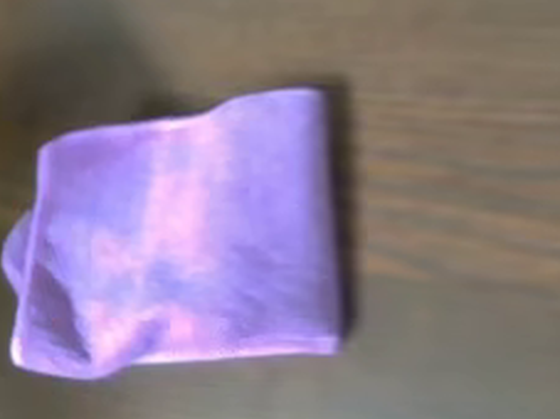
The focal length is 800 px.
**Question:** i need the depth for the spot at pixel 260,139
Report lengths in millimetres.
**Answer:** 370 millimetres

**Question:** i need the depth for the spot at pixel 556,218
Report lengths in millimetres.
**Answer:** 348 millimetres

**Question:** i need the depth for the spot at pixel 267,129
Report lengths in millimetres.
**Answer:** 371 millimetres

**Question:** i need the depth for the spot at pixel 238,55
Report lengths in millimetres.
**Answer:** 437 millimetres

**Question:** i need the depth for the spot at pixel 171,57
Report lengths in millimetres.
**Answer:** 453 millimetres

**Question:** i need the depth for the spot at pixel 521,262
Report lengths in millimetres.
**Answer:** 349 millimetres

